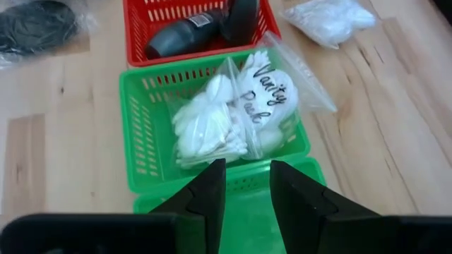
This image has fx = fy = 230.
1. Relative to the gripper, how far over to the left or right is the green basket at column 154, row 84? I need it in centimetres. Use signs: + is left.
8.3
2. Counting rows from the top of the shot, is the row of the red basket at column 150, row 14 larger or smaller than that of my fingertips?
smaller
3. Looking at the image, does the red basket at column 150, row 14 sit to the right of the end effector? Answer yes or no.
no
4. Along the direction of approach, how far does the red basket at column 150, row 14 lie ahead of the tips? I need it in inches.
8.7
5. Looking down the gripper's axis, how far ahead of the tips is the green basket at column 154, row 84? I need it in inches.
5.3
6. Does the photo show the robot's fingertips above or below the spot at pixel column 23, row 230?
above
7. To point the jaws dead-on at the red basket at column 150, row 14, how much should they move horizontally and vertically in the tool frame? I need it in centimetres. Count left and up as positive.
10.6, 8.8
